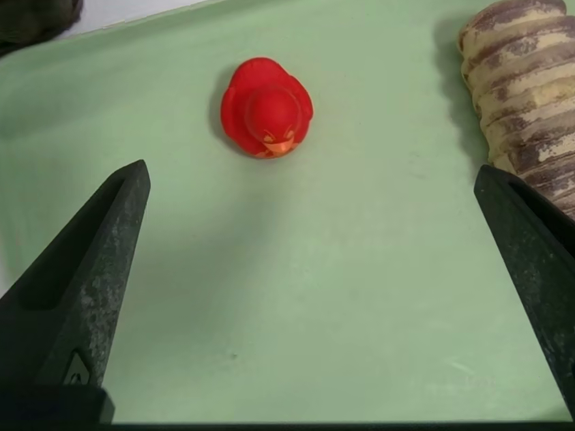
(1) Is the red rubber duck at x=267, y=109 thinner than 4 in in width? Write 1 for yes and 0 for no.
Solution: 1
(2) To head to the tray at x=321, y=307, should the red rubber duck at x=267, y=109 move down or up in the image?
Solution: Down.
